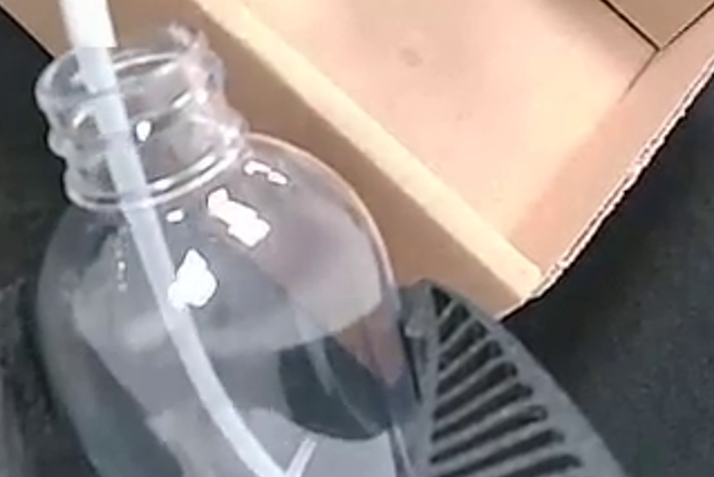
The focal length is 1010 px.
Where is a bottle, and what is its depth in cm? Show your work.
Pixel: (283, 290)
Opposite edges: (75, 424), (403, 348)
Apparent size = √((403 - 75)² + (424 - 348)²) = 337 px
Actual size ≈ 3.9 cm
Distance from the camera = focal length × actual size / apparent size = 1010 × 3.9 / 337 = 11.7 cm
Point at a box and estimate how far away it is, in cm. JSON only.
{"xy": [491, 66], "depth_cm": 27.0}
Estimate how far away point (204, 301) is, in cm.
11.0
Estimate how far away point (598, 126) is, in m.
0.268
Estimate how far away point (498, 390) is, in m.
0.108
